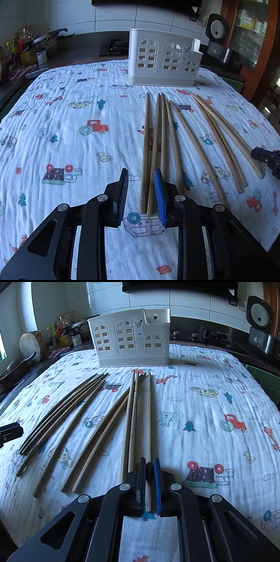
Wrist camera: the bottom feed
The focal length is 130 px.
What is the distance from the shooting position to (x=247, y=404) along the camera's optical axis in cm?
17.9

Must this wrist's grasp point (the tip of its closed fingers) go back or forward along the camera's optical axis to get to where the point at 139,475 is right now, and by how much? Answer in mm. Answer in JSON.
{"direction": "back", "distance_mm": 35}

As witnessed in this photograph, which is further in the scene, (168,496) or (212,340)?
(212,340)

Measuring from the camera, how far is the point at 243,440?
13.2 cm

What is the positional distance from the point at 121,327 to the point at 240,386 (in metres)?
0.290

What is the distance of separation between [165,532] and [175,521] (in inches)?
0.52

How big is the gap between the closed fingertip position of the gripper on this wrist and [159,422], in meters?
0.062

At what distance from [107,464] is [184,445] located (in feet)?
0.288

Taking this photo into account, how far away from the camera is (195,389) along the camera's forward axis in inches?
8.37

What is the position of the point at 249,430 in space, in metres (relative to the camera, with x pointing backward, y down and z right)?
(-0.143, 0.009, 0.158)

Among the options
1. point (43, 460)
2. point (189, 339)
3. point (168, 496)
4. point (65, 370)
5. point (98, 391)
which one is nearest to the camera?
point (168, 496)

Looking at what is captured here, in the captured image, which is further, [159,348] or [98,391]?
[159,348]

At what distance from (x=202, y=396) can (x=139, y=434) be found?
12.6cm

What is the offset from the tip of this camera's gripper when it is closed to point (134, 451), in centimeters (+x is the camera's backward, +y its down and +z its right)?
(-1.4, -1.2, -1.5)

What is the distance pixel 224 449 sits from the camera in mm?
131

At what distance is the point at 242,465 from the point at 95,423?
0.196 m

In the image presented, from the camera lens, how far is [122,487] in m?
0.076

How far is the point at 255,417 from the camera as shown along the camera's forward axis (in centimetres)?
15.7

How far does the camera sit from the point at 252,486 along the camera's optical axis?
0.303 feet

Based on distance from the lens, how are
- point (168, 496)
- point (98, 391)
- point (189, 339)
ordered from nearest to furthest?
point (168, 496) → point (98, 391) → point (189, 339)

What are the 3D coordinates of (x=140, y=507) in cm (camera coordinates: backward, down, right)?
(-6.4, 4.8, 0.0)

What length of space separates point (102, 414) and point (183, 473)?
135 millimetres

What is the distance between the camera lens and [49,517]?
0.091 meters

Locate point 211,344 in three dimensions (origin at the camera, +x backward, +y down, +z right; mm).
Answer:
(-546, -424, 373)

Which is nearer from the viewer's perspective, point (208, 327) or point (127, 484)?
point (127, 484)

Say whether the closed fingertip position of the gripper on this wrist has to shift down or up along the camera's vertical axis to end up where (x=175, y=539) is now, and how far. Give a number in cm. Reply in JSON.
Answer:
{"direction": "down", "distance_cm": 5.5}

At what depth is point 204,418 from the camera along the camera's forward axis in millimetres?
166
